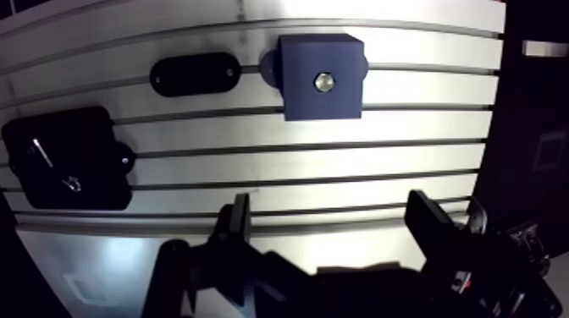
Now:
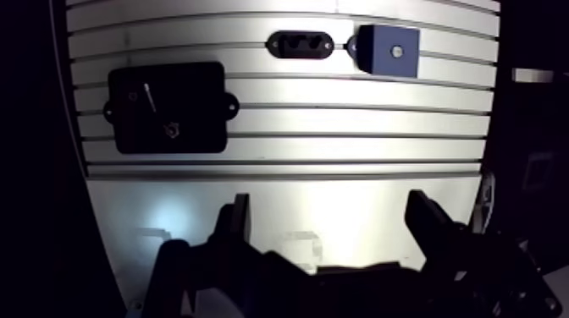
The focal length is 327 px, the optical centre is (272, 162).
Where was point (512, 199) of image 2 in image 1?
[521, 182]
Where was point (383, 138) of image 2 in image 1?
[327, 183]
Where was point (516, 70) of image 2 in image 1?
[528, 43]
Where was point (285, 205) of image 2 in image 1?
hidden
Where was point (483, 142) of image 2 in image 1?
[474, 175]
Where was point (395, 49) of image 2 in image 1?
[321, 79]
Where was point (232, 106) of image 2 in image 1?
[125, 159]
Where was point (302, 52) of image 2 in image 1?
[195, 86]
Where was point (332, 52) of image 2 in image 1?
[239, 79]
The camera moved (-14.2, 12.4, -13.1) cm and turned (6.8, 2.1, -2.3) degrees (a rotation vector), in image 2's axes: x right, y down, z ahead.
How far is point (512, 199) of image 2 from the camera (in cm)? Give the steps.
In image 1: (521, 182)
Lens distortion: too large to triangulate
Depth ~ 173.5 cm
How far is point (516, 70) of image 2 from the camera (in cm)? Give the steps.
In image 1: (528, 43)
Lens distortion: too large to triangulate
Depth ~ 140.7 cm
